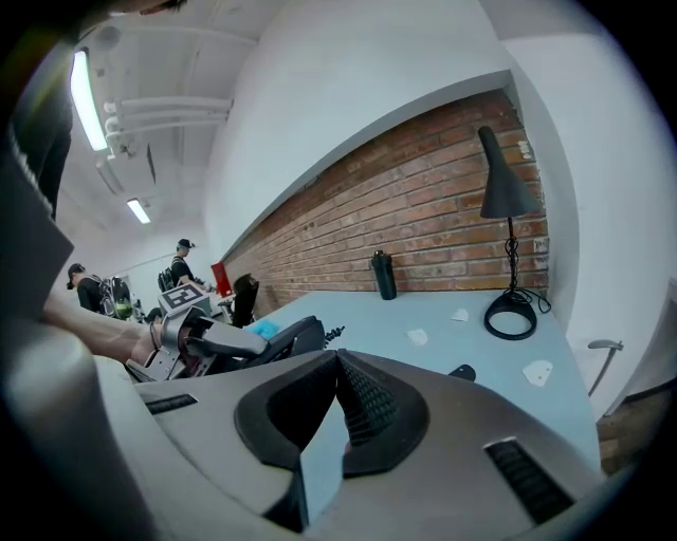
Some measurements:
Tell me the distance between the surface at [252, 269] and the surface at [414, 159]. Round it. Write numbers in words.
eighty-three inches
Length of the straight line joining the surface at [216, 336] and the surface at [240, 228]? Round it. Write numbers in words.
sixty-five inches
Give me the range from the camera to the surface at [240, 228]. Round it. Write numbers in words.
fifty-eight inches
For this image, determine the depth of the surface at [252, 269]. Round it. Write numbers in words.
seventy-eight inches
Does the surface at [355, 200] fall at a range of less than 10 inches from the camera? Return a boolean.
false
